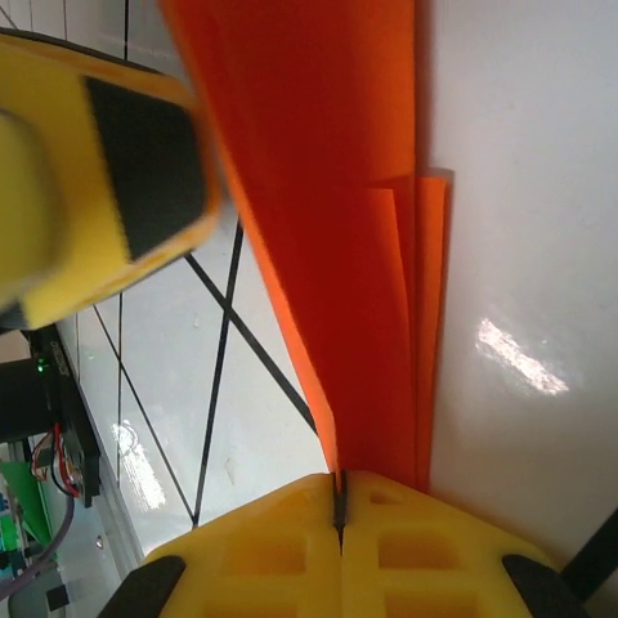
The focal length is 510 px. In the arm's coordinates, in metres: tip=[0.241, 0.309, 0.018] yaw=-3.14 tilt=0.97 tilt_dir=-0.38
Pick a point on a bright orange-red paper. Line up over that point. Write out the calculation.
Bright orange-red paper: pixel (307, 83)
Where the gripper would land: (376, 488)
Gap right in the image ≈ -0.003 m
Gap up in the image ≈ 0.073 m
Image right, in the arm's axes = (cos(yaw), sin(yaw)) = (cos(-3.14), sin(-3.14)) = (-1.000, -0.002)
Image up, in the arm's axes = (-sin(yaw), cos(yaw)) = (0.002, -1.000)
Move = gap right · image right + gap up · image up = -0.003 · (-1.000, -0.002) + 0.073 · (0.002, -1.000) = (0.003, -0.073) m
Target = tip + move = (0.241, 0.309) + (0.003, -0.073) = (0.244, 0.236) m
Length of the move = √(0.003² + (-0.073)²) = 0.073 m
Lined up to begin with (within 0.02 m)? 0.073 ≥ 0.02, so no
